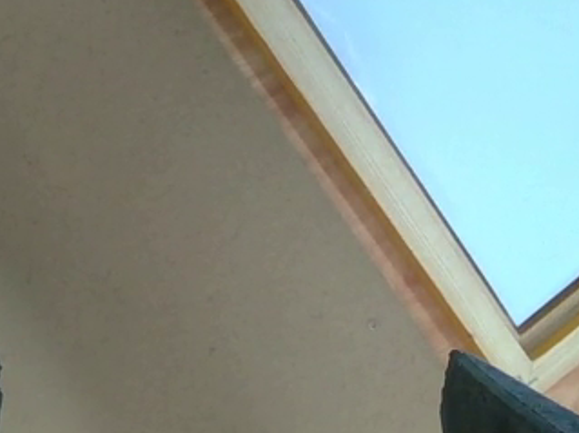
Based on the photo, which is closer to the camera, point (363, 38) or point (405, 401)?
point (363, 38)

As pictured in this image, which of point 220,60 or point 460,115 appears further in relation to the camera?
point 460,115

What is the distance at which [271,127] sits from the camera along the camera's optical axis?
1.000 ft

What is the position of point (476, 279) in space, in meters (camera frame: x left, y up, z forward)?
(-0.075, -0.026, 0.323)

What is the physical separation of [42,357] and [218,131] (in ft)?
0.362

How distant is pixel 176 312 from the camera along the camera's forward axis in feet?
0.998

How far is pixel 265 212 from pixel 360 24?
0.263 ft

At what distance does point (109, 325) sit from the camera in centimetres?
29.8

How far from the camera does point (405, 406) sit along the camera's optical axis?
1.101 ft

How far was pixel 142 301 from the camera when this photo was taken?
0.300 metres

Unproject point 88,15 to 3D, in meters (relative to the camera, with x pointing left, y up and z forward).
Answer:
(0.073, 0.072, 0.282)

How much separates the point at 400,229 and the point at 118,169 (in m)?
0.110

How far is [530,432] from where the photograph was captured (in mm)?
108

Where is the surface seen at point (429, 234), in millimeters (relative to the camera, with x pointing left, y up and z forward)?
(-54, -8, 313)

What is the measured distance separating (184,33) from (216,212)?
68 millimetres

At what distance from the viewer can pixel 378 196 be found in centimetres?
30.4

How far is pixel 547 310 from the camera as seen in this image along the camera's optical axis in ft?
1.125

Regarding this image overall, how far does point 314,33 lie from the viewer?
12.03 inches

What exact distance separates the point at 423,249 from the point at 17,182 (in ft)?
0.514

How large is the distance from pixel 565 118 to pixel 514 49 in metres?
0.037

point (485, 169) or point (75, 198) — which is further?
point (485, 169)

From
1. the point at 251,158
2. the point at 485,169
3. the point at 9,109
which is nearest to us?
the point at 9,109

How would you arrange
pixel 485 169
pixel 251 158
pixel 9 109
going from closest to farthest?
pixel 9 109, pixel 251 158, pixel 485 169
